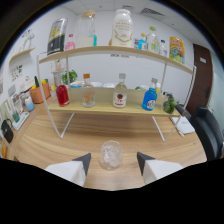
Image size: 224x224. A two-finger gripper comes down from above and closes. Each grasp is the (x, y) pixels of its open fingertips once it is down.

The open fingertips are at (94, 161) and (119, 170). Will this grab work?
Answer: No

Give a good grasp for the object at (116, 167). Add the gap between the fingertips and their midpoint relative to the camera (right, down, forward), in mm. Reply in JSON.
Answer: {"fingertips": [[97, 156], [125, 158]], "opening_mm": 87, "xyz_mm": [-1, 142, 248]}

